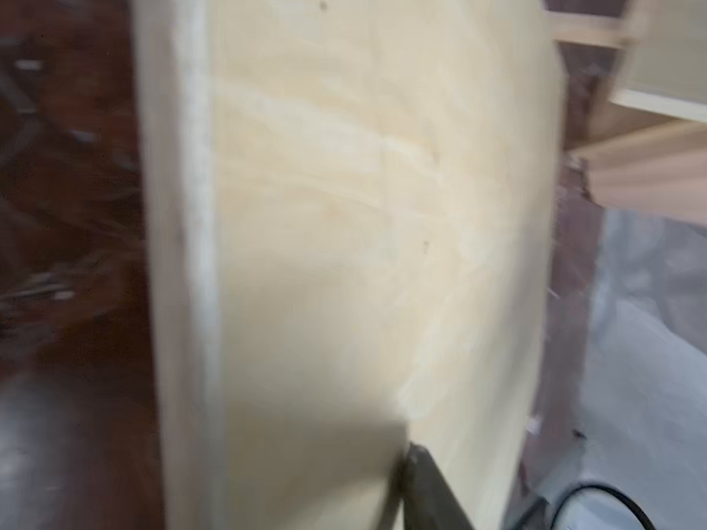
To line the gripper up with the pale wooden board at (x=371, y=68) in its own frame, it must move eight centimetres up.
